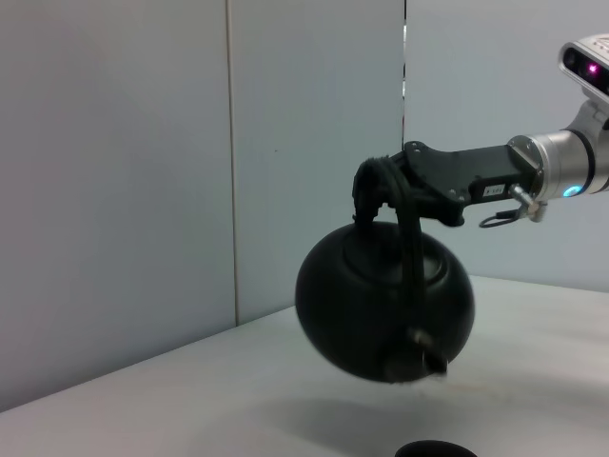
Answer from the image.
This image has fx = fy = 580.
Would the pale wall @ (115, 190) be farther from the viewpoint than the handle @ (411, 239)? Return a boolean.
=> true
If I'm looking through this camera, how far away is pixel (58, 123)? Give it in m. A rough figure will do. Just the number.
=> 0.51
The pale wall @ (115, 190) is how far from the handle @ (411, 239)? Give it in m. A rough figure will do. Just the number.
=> 0.32
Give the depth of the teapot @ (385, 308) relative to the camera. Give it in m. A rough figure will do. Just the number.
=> 0.36
